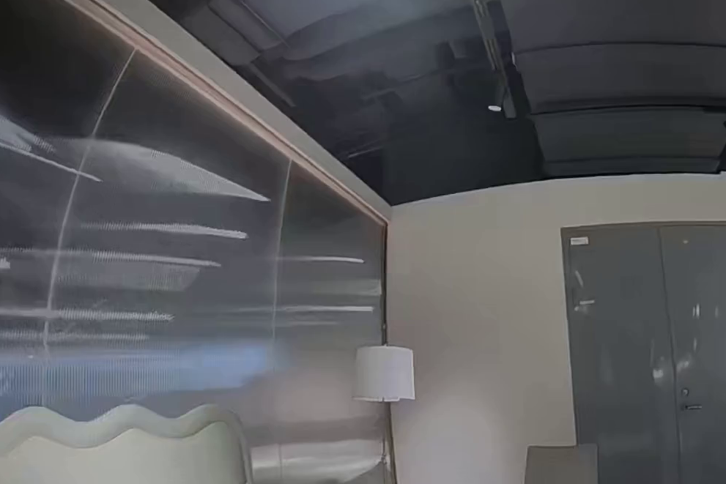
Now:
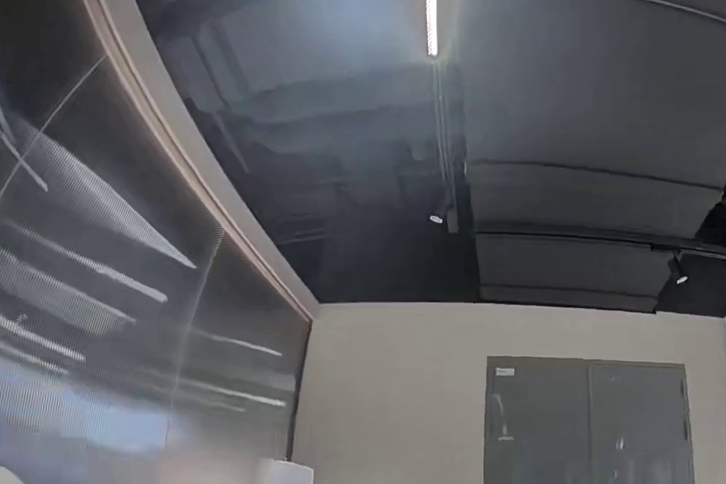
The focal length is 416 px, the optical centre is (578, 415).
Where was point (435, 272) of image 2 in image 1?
[498, 158]
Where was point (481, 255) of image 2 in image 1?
[542, 136]
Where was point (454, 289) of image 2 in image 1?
[520, 171]
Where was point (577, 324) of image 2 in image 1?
[644, 190]
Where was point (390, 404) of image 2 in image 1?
[474, 285]
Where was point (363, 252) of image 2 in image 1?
[424, 152]
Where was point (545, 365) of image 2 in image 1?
[617, 231]
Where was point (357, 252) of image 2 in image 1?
[418, 154]
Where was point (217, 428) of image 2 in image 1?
[318, 331]
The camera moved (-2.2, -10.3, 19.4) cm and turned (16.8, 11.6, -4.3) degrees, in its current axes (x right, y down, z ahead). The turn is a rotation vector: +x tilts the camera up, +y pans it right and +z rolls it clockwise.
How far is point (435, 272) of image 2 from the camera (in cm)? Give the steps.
In image 1: (498, 158)
Lens distortion: too large to triangulate
Depth by eye ≈ 294.9 cm
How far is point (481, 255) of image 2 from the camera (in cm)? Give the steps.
In image 1: (542, 136)
Lens distortion: too large to triangulate
Depth by eye ≈ 245.3 cm
